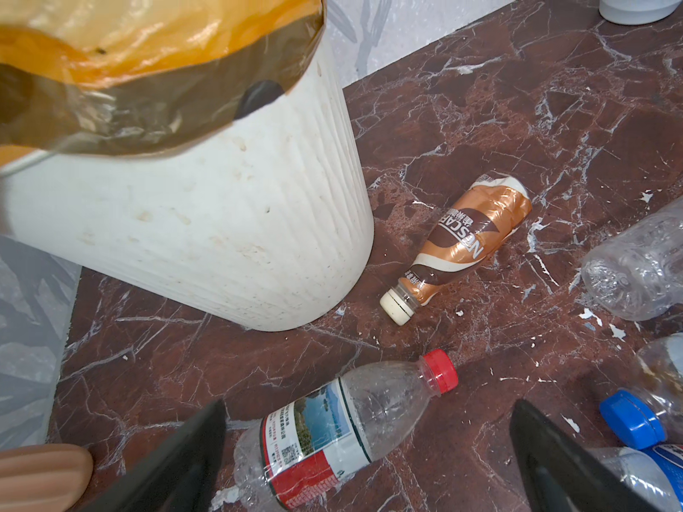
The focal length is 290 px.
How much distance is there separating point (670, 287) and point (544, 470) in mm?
208

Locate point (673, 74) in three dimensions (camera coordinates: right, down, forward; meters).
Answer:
(0.402, -0.206, 0.310)

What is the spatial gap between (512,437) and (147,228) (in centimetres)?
17.6

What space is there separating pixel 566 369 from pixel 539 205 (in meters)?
0.159

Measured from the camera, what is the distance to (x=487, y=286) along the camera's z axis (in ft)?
0.901

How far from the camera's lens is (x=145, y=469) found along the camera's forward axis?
0.234 ft

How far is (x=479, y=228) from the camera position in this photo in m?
0.245

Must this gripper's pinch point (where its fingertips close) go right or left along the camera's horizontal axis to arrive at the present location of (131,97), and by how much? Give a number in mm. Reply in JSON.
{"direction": "left", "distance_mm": 79}

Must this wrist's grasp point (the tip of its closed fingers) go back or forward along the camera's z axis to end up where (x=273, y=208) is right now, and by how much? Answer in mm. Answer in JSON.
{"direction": "forward", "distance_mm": 85}

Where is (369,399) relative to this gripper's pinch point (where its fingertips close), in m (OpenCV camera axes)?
(0.013, 0.048, 0.117)

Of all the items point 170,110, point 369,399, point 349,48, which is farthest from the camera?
point 349,48

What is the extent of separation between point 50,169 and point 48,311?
0.541 meters

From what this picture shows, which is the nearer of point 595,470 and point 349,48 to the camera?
point 595,470

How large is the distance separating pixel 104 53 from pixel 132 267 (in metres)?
0.115

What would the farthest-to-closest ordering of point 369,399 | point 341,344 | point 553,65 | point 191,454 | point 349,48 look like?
point 349,48 → point 553,65 → point 341,344 → point 369,399 → point 191,454

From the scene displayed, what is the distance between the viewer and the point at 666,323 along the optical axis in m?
0.214

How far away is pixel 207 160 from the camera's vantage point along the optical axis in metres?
0.137

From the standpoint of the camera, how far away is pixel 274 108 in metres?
0.146

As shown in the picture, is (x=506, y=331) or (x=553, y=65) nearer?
(x=506, y=331)

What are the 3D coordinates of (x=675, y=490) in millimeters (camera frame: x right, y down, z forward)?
(188, 123, 145)

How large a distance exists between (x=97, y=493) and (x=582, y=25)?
81.1 cm

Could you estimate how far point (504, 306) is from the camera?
10.29 inches

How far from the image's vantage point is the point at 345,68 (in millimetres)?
504

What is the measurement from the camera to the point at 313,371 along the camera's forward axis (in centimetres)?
29.5

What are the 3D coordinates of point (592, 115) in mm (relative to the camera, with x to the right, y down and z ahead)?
(305, -159, 320)

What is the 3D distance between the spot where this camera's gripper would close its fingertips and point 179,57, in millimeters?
132
